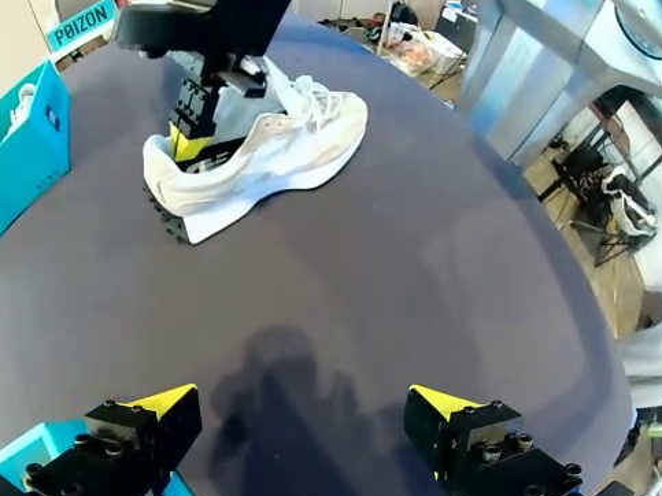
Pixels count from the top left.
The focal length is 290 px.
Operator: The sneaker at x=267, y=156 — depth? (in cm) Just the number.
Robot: 26.8
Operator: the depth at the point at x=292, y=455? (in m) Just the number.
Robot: 0.220
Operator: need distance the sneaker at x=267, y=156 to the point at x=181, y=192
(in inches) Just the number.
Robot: 3.5
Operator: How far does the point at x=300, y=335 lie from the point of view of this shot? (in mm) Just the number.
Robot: 272
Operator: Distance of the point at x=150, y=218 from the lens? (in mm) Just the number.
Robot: 306
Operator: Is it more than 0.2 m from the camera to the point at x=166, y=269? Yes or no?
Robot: Yes.
